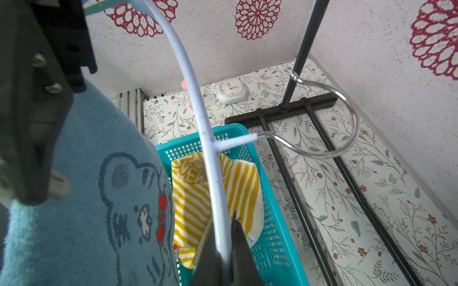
Operator: Ignore everything else; how wide is the small clock? No need to be exact. Use a full sentence.
Robot: Measured across, the small clock comes to 11 centimeters.
Operator: What's the depth to the striped towel? No need to be exact. Use a full sentence.
Robot: Relative to the camera, the striped towel sits at a depth of 33 centimeters.
